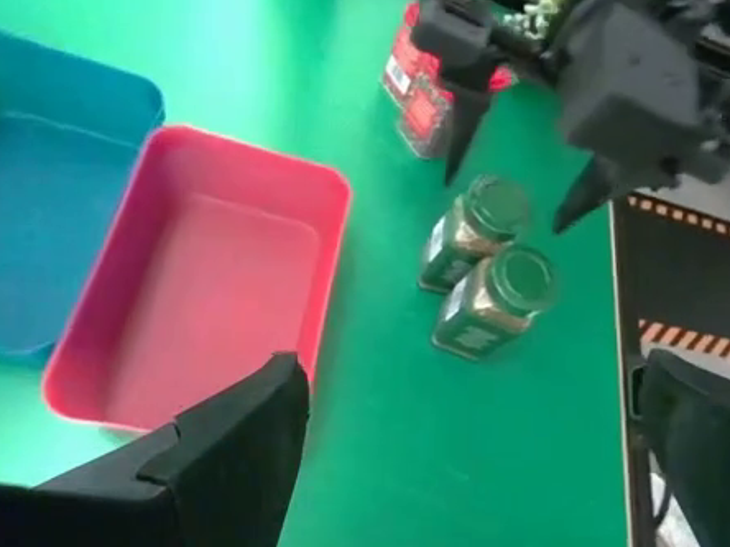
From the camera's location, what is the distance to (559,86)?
9.68 inches

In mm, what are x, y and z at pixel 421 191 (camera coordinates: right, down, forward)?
(50, -70, 455)

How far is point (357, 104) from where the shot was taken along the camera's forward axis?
0.479 meters

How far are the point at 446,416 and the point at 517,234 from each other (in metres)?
0.143

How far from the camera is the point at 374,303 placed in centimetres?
40.3

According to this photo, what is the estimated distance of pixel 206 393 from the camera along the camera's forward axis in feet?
1.133

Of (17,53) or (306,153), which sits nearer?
(17,53)

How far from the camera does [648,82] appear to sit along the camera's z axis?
0.200 meters

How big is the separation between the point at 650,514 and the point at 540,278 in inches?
8.82

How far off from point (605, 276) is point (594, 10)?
11.46 inches

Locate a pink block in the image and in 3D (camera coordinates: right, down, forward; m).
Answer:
(423, 87), at (0.047, -0.148, 0.425)

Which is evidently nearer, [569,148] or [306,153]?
[306,153]

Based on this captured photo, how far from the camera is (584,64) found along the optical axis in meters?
0.217

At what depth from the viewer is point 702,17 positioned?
0.214 m

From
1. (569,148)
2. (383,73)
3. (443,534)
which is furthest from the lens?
(569,148)

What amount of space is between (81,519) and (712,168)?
0.300 m

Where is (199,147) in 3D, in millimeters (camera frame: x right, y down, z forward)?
(-104, -81, 357)

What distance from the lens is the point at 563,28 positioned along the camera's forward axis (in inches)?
9.59
